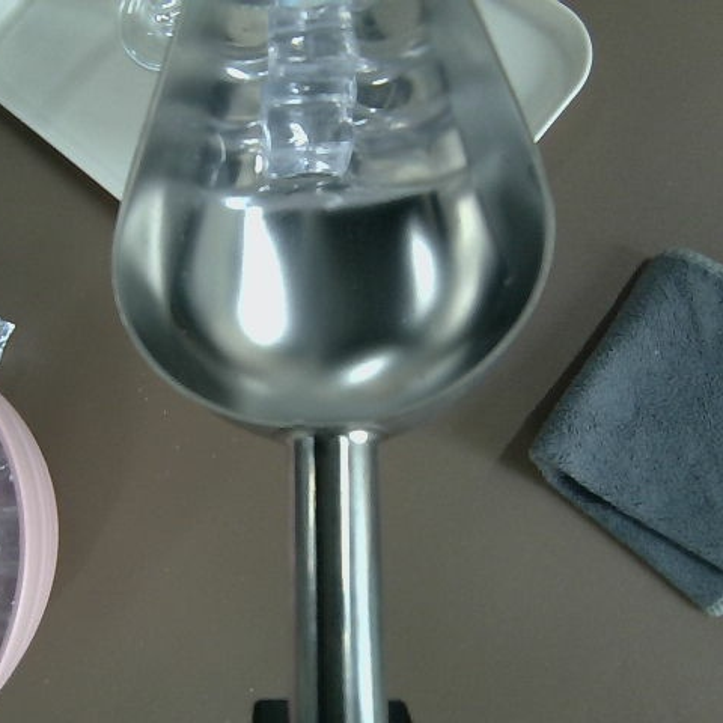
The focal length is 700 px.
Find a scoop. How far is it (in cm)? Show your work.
Location: (323, 309)
Edges: (113, 278), (466, 387)
Size in the image = √((466 − 113)² + (387 − 278)²) = 369 px
Actual size ≈ 7.2 cm
Depth = focal length × actual size ÷ size in the image = 700 × 7.2 ÷ 369 = 13.7 cm
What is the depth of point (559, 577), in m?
0.328
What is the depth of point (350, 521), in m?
0.099
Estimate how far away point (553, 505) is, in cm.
33.5
